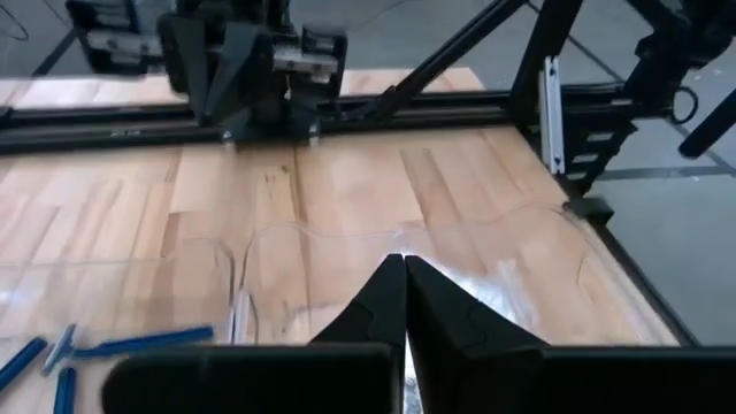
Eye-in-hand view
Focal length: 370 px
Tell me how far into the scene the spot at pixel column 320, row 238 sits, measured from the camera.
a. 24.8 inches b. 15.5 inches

b

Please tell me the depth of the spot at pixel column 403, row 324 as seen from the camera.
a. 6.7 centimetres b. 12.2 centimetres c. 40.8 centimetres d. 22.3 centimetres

a

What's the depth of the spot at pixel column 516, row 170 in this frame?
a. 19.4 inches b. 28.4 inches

a

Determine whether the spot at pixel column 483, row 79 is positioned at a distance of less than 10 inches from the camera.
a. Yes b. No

b

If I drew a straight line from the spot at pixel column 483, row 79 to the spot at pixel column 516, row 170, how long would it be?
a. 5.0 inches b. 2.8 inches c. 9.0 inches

c

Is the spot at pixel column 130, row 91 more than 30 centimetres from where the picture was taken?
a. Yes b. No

a

